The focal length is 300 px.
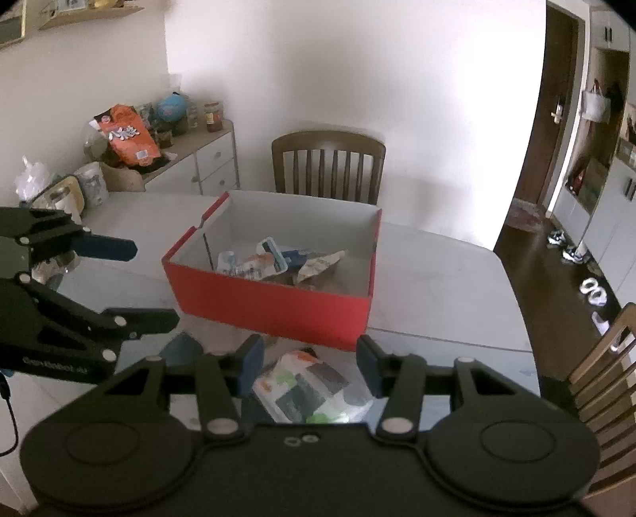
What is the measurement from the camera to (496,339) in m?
0.389

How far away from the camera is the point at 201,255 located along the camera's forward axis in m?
0.459

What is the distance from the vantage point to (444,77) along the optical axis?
2.768ft

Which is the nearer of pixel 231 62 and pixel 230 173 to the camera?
pixel 231 62

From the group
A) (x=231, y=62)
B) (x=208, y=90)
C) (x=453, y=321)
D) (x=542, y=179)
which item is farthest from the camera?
(x=542, y=179)

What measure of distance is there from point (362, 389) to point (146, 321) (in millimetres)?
276

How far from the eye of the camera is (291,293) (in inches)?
13.10

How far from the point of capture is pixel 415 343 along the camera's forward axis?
395 millimetres

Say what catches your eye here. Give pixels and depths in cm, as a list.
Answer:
- red box (278,306): 35.5 cm
- patterned packet (313,388): 29.6 cm

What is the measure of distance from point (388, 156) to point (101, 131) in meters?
1.090

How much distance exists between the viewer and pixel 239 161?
1326mm

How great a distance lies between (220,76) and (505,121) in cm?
120.0

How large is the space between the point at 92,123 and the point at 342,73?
0.915m

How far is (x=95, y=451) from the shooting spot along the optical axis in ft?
0.125

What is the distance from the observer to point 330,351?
15.30 inches

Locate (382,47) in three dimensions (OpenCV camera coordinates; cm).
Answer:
(26.3, -82.2, 83.6)

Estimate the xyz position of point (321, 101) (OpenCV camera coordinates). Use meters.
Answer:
(0.040, -0.682, 1.050)

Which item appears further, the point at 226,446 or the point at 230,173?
the point at 230,173
